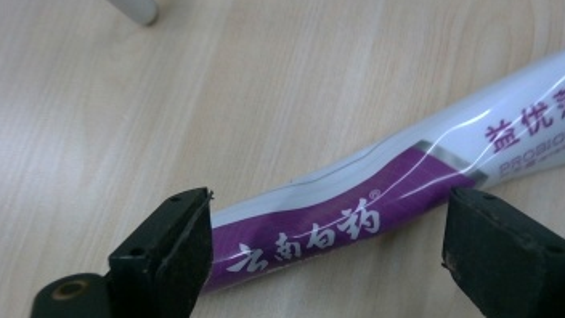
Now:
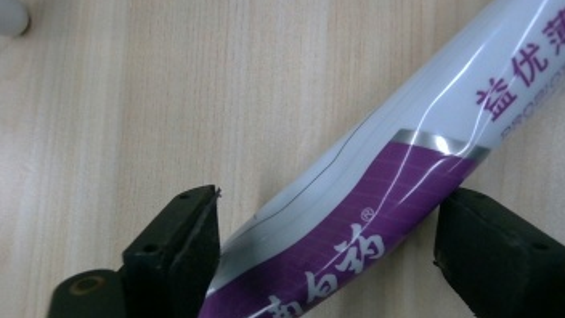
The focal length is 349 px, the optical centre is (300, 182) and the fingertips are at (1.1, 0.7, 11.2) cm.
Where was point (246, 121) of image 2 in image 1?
[293, 108]
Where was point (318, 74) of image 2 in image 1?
[357, 81]
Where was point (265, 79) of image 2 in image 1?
[316, 79]
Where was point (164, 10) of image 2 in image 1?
[253, 20]
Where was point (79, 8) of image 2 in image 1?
[193, 12]
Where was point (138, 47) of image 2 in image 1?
[228, 43]
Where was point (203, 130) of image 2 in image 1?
[259, 110]
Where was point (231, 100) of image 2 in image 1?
[286, 91]
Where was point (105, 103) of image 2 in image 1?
[192, 80]
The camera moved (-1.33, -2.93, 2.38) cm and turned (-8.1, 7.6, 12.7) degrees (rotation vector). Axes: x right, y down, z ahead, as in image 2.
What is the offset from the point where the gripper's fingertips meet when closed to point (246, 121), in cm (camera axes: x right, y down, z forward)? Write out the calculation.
Match in image 1: (293, 108)
Lens distortion: small
Corrected for the turn = (293, 108) rotated by (8.1, -7.6, -12.7) degrees = (223, 62)
Parallax in y = 62 - 121 = -59 px
Pixels from centre = 62 - 182 = -120 px
Depth = (focal length * move down - pixels from centre * move ahead) / parallax = (349 * (-2.93) - (-120) * 2.38) / (-59) = (-1022.57 - (-285.6)) / (-59) = -736.97 / (-59) = 12.5 cm
Right of the camera = (x - centre x) * depth / focal length = (246 - 300) * 12.5 / 349 = -1.9 cm
Down from the camera = (y - centre y) * depth / focal length = (121 - 182) * 12.5 / 349 = -2.2 cm
From the fingertips = (right, down, depth) - fingertips = (-1.9, -2.2, 12.5) - (1.1, 0.7, 11.2) = (-3.0, -2.9, 1.3) cm
Would the fingertips close on that exact spot? no
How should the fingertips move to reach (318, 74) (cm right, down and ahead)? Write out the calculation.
Match in image 1: (357, 81)
Lens distortion: small
Corrected for the turn = (357, 81) rotated by (8.1, -7.6, -12.7) degrees = (282, 21)
Parallax in y = 21 - 74 = -53 px
Pixels from centre = 21 - 182 = -161 px
Depth = (focal length * move down - pixels from centre * move ahead) / parallax = (349 * (-2.93) - (-161) * 2.38) / (-53) = (-1022.57 - (-383.18)) / (-53) = -639.39 / (-53) = 12.1 cm
Right of the camera = (x - centre x) * depth / focal length = (318 - 300) * 12.1 / 349 = 0.6 cm
Down from the camera = (y - centre y) * depth / focal length = (74 - 182) * 12.1 / 349 = -3.7 cm
From the fingertips = (right, down, depth) - fingertips = (0.6, -3.7, 12.1) - (1.1, 0.7, 11.2) = (-0.5, -4.4, 0.9) cm
Would the fingertips close on that exact spot? no
